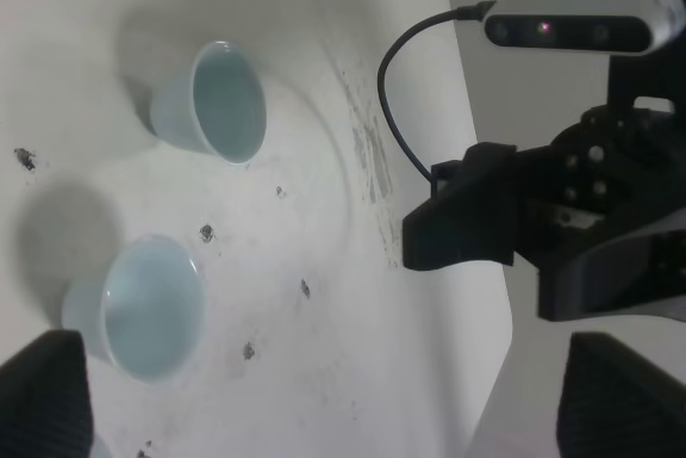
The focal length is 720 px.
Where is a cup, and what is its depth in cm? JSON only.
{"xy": [207, 111], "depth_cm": 36.4}
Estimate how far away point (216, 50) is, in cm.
33.4
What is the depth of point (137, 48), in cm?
34.6
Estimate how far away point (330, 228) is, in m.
0.497
